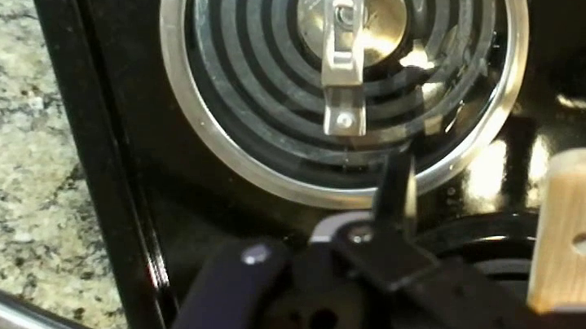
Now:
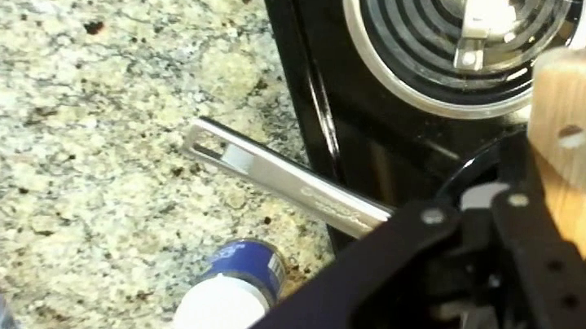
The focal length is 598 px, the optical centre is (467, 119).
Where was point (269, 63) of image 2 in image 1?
hidden
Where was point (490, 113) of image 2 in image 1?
hidden
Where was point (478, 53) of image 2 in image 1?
[359, 111]
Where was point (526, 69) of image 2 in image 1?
[438, 134]
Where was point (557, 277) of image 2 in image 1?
on the gripper
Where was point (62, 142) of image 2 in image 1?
out of view
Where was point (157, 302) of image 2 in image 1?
out of view
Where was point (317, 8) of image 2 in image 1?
[131, 58]
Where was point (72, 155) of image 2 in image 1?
out of view
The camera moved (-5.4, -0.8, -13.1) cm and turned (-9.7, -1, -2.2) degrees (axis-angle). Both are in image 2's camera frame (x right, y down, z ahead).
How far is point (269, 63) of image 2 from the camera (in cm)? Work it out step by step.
Match in image 1: hidden, so can't triangulate
Depth ≈ 47.7 cm
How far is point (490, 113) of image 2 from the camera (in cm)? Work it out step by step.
Match in image 1: hidden, so can't triangulate
Depth ≈ 44.2 cm
